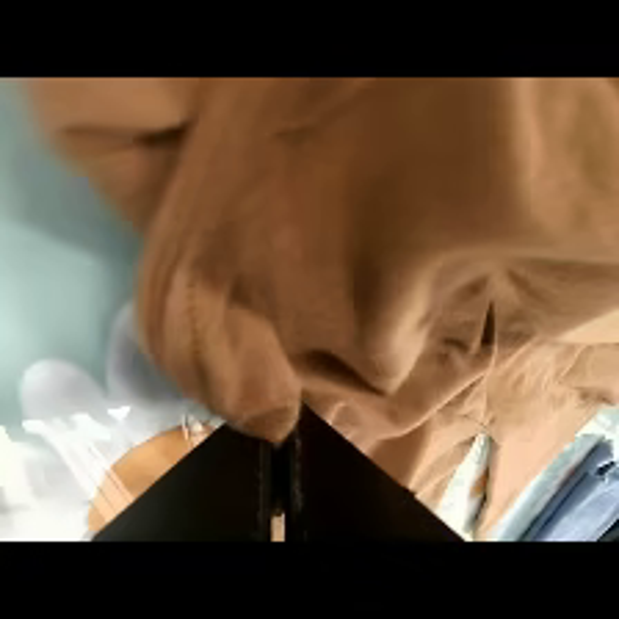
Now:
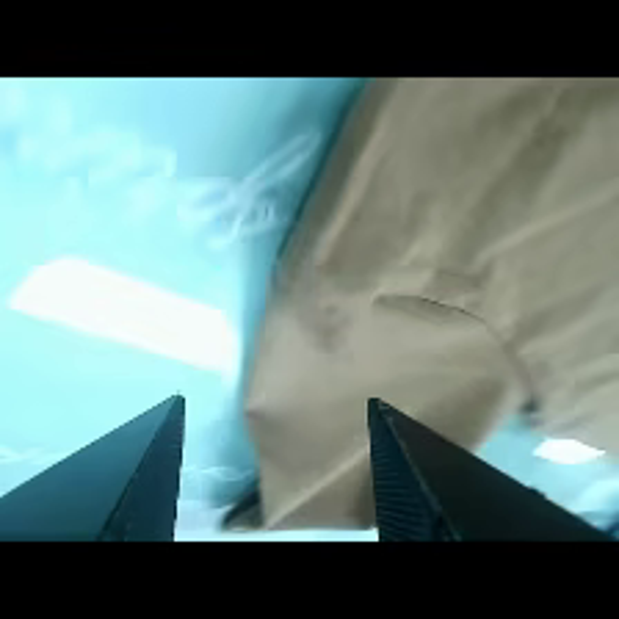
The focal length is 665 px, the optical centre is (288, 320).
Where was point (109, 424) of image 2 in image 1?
out of view
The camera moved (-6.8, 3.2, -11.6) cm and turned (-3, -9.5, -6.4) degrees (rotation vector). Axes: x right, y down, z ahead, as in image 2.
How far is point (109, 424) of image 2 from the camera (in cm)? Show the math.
Match in image 1: out of view, so can't triangulate
Depth ≈ 25.0 cm
